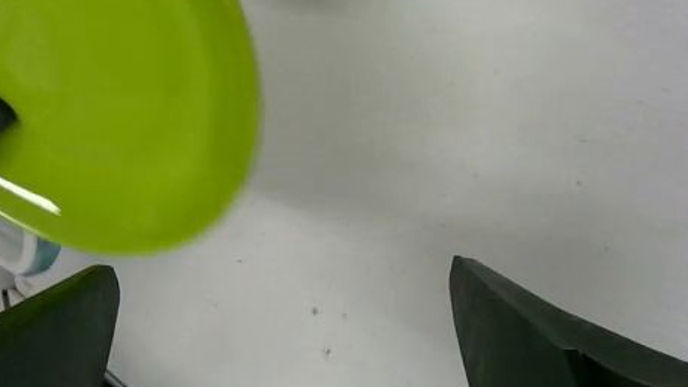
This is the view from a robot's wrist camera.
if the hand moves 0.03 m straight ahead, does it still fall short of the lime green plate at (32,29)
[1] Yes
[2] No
[1] Yes
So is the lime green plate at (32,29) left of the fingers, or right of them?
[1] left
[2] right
[1] left
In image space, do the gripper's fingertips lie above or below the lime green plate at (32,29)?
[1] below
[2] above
[1] below
